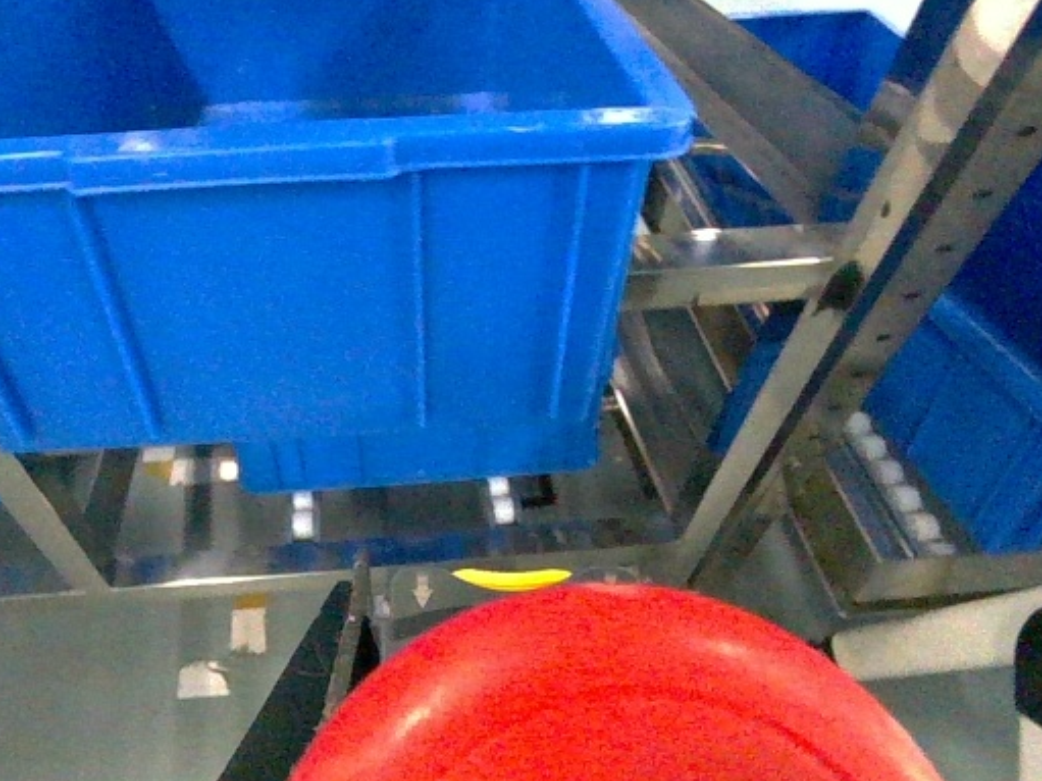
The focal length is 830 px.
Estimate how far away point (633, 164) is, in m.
0.329
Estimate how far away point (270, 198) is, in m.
0.325
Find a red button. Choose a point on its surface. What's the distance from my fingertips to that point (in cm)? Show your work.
Where the fingertips would meet: pixel (482, 619), depth ≈ 10.0 cm
Red button: pixel (620, 749), depth ≈ 5.5 cm
Forward = object depth - fingertip depth = 5.5 - 10.0 = -4.5 cm
Right of the fingertips ≈ 0.5 cm
Down from the fingertips ≈ -0.1 cm
Total distance = √(forward² + right² + down²) = √((-4.5)² + 0.5² + (-0.1)²) = 4.5 cm
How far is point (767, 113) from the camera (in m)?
0.709
